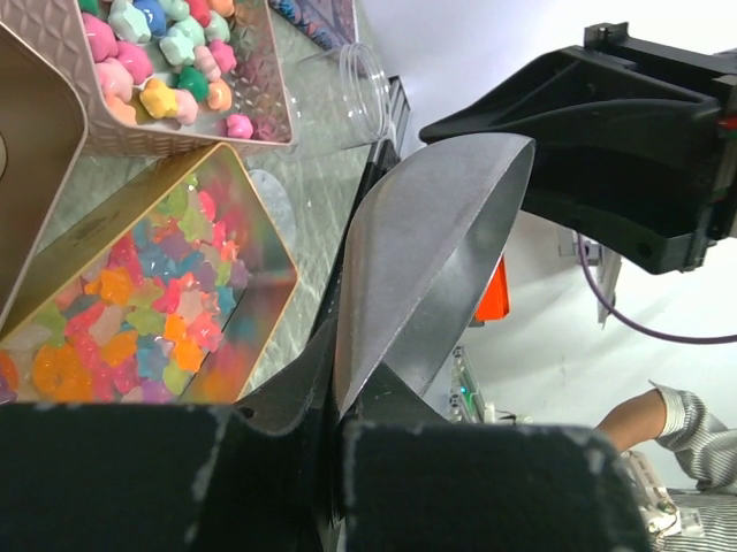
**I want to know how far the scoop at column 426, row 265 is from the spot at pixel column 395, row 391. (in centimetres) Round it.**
Approx. 3 cm.

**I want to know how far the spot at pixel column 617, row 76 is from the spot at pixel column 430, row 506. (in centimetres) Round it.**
Approx. 21 cm.

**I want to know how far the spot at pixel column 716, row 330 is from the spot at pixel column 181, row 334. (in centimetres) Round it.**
Approx. 147 cm.

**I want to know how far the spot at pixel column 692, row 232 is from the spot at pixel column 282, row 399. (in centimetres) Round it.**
Approx. 17 cm.

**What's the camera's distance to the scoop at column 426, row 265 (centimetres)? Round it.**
Approx. 10 cm.

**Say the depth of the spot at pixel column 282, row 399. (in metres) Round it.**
Approx. 0.08 m.

